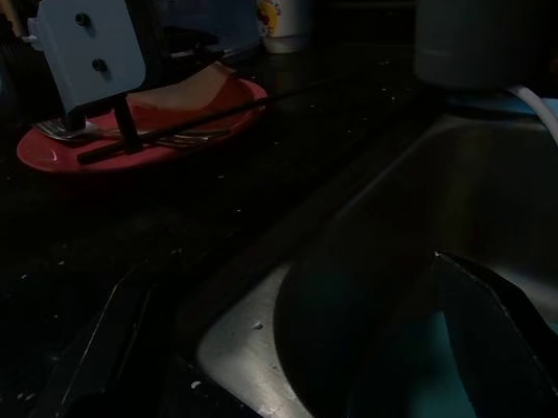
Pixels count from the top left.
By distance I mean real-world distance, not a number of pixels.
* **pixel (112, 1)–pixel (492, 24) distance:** 32 centimetres.
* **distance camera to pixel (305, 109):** 40 centimetres.
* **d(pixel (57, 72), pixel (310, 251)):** 18 centimetres.
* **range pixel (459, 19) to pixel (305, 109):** 16 centimetres.
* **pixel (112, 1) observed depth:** 19 centimetres.
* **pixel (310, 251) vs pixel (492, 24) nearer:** Pixel (310, 251).
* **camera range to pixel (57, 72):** 21 centimetres.
